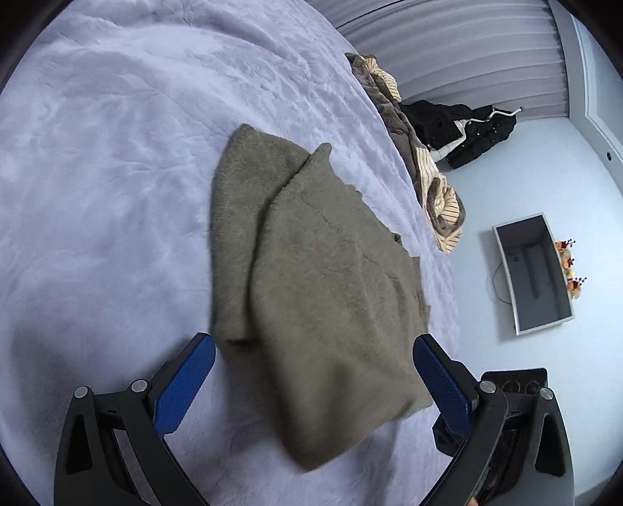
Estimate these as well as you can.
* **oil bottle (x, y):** not in frame
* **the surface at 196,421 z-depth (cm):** 10
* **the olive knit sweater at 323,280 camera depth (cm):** 20
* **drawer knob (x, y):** not in view
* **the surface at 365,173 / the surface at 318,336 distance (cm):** 27
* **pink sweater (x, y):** no pink sweater in view
